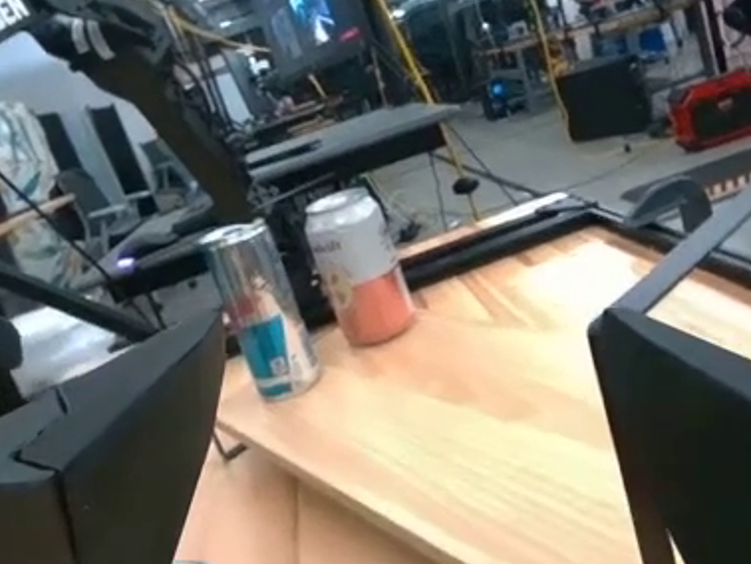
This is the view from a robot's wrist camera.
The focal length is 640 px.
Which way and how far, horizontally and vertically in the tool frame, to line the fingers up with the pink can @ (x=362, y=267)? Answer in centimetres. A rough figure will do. left: 1 centimetre; down: 16 centimetres
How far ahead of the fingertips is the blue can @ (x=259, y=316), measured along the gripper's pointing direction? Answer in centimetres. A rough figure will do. around 33 centimetres
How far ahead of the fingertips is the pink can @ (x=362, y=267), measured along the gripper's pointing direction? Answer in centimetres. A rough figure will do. around 38 centimetres
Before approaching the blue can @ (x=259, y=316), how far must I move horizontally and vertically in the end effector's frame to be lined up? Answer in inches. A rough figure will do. left: 3 inches; down: 7 inches
